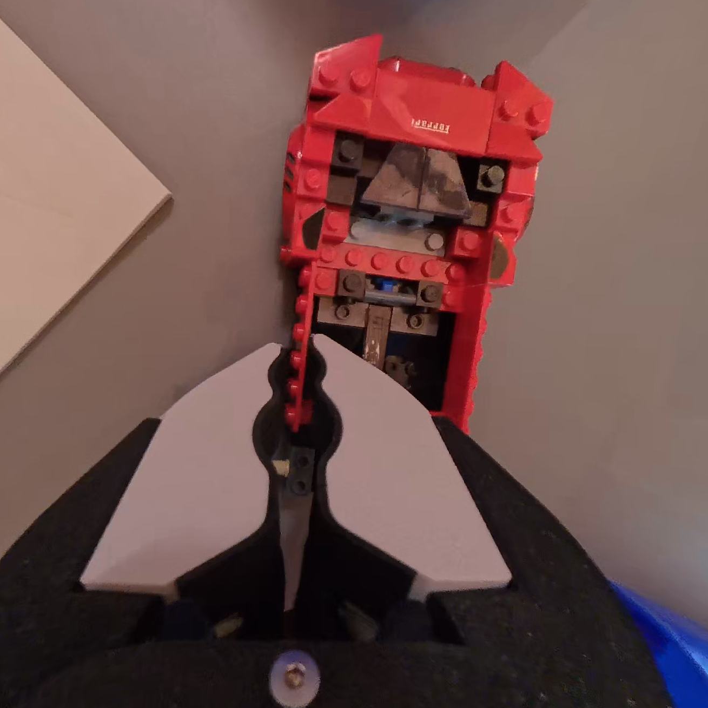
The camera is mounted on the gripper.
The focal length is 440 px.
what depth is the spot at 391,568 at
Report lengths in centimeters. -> 6.5
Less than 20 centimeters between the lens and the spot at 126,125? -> yes
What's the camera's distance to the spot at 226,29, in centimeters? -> 13.3
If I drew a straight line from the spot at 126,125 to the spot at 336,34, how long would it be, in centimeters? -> 7.1
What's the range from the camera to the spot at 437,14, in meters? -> 0.148
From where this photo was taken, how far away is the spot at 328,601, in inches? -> 6.2
